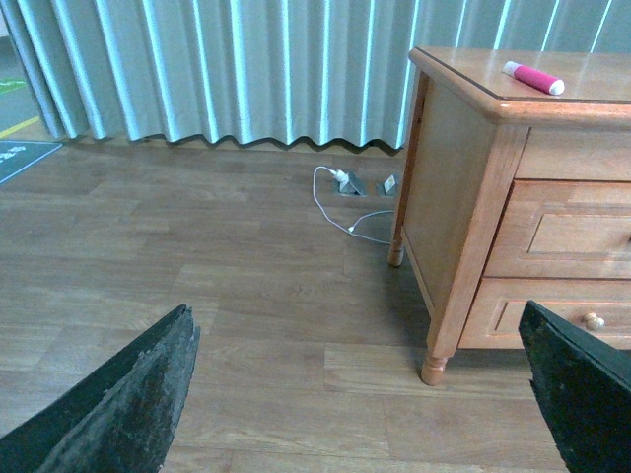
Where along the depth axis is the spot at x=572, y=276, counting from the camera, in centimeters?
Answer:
55.3cm
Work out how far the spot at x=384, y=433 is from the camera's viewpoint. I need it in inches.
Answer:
25.1in
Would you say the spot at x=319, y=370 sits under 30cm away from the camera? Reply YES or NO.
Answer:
NO
